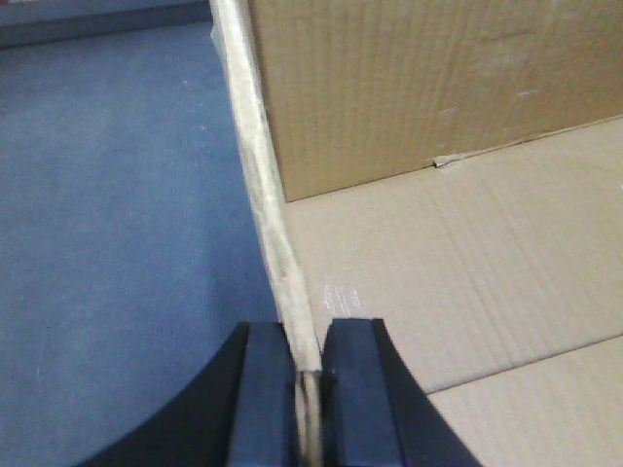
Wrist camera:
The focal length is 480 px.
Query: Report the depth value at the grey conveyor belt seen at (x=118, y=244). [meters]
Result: 0.571 m
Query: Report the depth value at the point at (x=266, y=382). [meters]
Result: 0.085 m
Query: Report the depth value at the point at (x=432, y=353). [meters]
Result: 0.278 m
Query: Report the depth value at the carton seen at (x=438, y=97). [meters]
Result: 0.286 m
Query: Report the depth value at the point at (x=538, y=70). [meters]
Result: 0.288 m
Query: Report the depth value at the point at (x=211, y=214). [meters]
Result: 0.545 m
